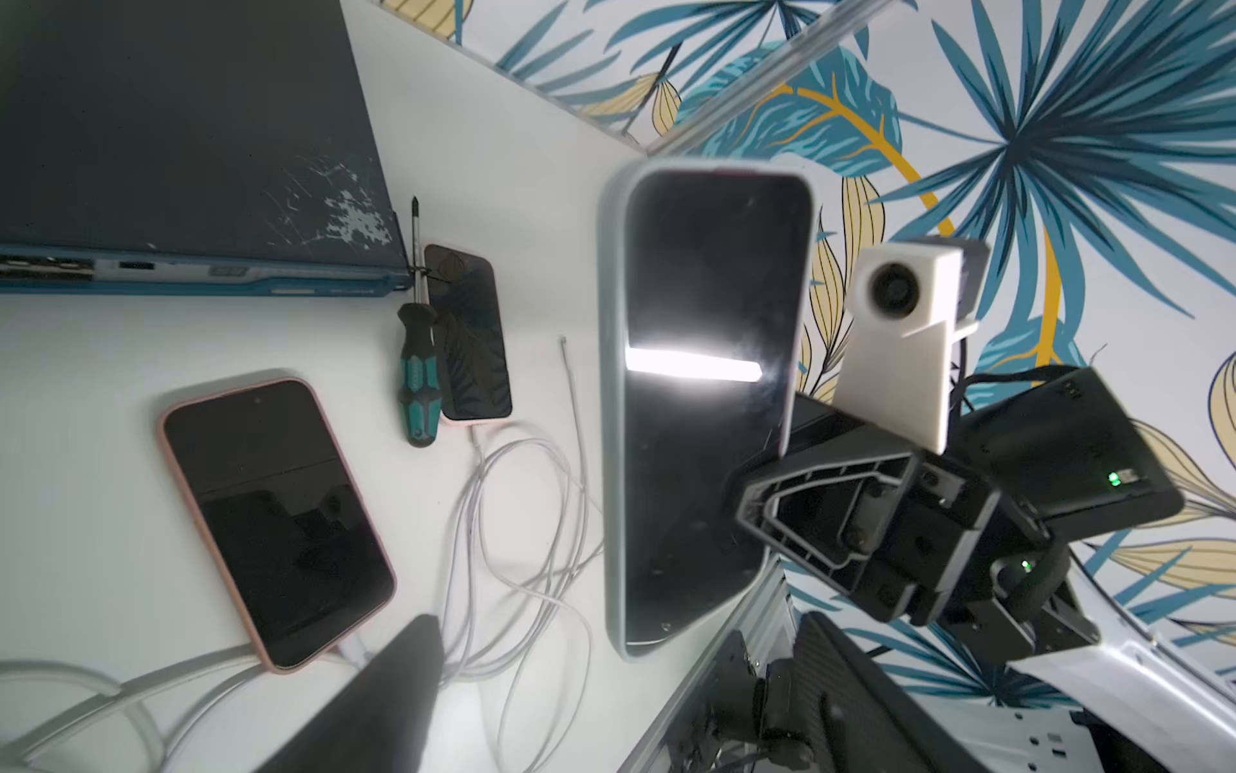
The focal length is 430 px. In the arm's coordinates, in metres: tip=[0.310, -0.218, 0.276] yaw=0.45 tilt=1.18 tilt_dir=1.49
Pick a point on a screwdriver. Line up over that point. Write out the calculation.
Screwdriver: at (418, 375)
Spot straight below the gripper: (268, 616)
Gap right in the picture ≈ 0.044 m
Gap up in the picture ≈ 0.148 m
Picture right, in the arm's axes = (cos(yaw), sin(yaw)) = (cos(0.45), sin(0.45)) = (0.900, 0.435)
Picture up, in the arm's axes = (-sin(yaw), cos(yaw)) = (-0.435, 0.900)
Move = gap right × picture right + gap up × picture up = 0.044 × (0.900, 0.435) + 0.148 × (-0.435, 0.900) = (-0.025, 0.152) m
Target = tip + move = (0.310, -0.218) + (-0.025, 0.152) = (0.285, -0.066) m
Distance to move = √((-0.025)² + 0.152²) = 0.154 m
Already lined up (within 0.02 m)? 0.154 ≥ 0.02, so no
